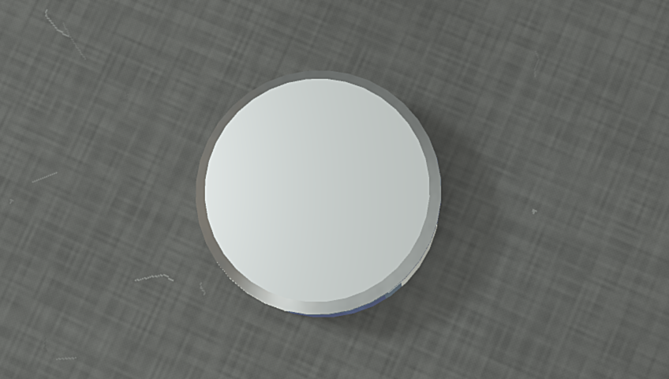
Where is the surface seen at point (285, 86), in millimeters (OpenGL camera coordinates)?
(-17, 36, -390)

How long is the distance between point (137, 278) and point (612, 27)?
0.658 ft

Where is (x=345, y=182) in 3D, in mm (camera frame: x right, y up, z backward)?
(4, 2, -384)

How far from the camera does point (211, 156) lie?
38.8 cm

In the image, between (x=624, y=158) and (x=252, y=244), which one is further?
(x=624, y=158)

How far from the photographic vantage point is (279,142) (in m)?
0.387

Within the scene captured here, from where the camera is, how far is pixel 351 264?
0.379 meters

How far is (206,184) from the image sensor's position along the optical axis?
38.7cm

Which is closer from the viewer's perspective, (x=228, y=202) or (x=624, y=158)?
(x=228, y=202)

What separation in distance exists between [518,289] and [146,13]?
0.577 feet

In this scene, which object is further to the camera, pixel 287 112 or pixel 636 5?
pixel 636 5

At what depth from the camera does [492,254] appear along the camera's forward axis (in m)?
0.411

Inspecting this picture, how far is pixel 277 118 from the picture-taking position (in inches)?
15.30

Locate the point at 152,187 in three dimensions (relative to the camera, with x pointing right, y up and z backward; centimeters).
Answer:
(-6.8, 0.1, -42.4)

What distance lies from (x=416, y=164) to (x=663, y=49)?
4.32 inches

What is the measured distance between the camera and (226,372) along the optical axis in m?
0.412

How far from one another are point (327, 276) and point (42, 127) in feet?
0.432

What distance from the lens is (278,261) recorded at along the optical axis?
381mm

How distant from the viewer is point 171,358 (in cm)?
41.4

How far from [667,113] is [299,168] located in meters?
0.139

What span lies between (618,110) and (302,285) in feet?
0.446
